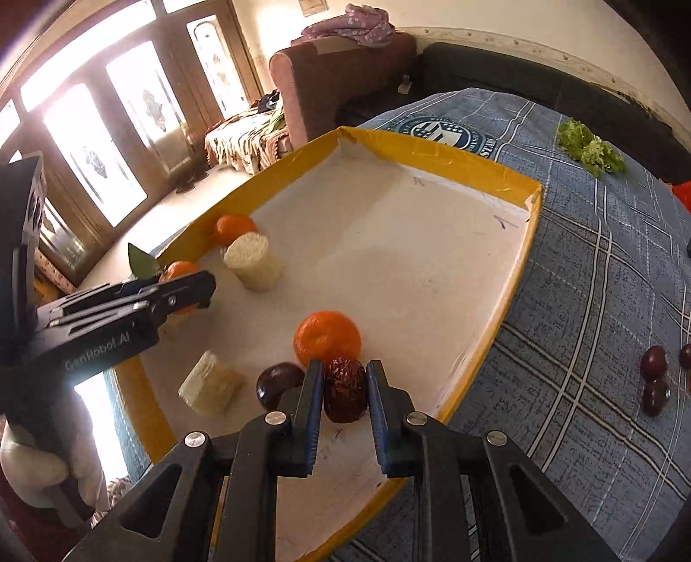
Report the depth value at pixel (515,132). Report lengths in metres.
It's about 0.288 metres away.

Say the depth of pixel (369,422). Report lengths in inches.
Somewhere near 5.1 inches.

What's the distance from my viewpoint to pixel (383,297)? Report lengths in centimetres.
The camera is 17.4 centimetres from pixel (383,297).

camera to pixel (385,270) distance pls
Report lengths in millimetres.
That's 186 millimetres.

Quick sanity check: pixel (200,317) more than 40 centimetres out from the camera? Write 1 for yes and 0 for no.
0

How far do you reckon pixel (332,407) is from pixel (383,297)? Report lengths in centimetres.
They're about 8.9 centimetres apart.

